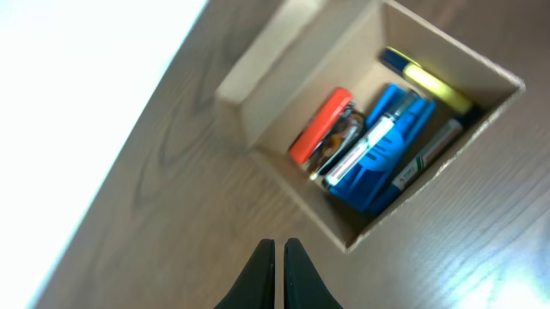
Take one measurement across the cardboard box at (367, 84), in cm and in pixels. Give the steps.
True span ≈ 19.3 cm
Opposite edges: (276, 180), (427, 22)
Span in the image = sqrt((427 - 276)^2 + (180 - 22)^2) = 219 px
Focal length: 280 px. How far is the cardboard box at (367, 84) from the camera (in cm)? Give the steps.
Depth = focal length * true span / span in the image = 280 * 19.3 / 219 = 24.7 cm
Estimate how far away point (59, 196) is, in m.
0.493
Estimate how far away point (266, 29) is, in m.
0.371
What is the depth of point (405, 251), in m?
0.311
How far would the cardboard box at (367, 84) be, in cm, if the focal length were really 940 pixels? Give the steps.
Depth = focal length * true span / span in the image = 940 * 19.3 / 219 = 82.8 cm
